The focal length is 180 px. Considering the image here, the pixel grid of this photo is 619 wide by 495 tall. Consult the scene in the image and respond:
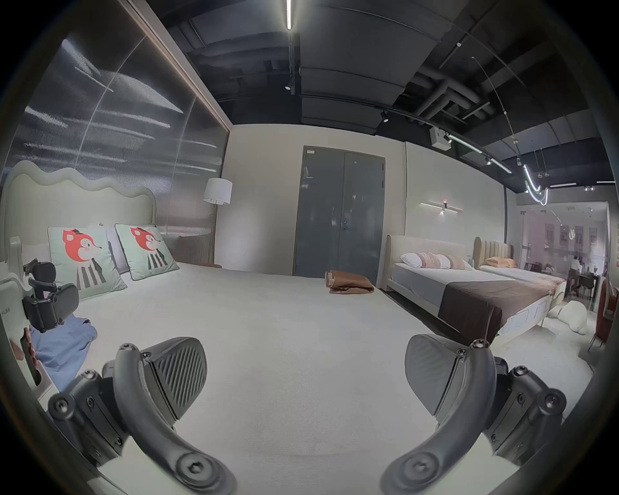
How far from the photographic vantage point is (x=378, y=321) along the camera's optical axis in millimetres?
677

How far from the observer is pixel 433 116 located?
2.61 meters

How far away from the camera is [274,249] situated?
9.493 ft

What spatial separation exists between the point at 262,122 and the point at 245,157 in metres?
0.74

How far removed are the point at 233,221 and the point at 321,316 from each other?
2586 millimetres

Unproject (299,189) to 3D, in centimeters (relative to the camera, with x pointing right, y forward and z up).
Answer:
(-15.9, 284.2, 95.5)

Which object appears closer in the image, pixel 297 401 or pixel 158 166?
pixel 297 401

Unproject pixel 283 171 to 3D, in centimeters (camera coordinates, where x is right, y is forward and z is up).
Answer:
(-42.4, 280.6, 124.8)

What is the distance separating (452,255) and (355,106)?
2.95 meters

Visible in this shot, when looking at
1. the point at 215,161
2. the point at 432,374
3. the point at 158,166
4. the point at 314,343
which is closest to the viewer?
the point at 432,374

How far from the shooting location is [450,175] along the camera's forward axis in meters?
2.85

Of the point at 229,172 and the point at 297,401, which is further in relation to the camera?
the point at 229,172

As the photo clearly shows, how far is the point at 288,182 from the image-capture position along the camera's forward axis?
9.263 feet

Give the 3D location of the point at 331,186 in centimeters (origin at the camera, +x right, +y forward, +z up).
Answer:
(36.3, 285.8, 101.4)

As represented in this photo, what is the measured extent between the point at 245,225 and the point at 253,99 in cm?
251.6

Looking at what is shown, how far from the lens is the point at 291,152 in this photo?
278.4cm

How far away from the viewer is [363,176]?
9.380 feet

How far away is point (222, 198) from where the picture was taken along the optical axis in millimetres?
2104

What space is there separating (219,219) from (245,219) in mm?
471

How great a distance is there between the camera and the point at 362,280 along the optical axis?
3.597ft

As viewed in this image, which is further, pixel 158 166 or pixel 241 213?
pixel 241 213

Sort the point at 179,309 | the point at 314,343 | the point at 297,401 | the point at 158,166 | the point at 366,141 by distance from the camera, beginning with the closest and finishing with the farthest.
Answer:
the point at 297,401 < the point at 314,343 < the point at 179,309 < the point at 158,166 < the point at 366,141

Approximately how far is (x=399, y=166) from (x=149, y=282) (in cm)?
367.7
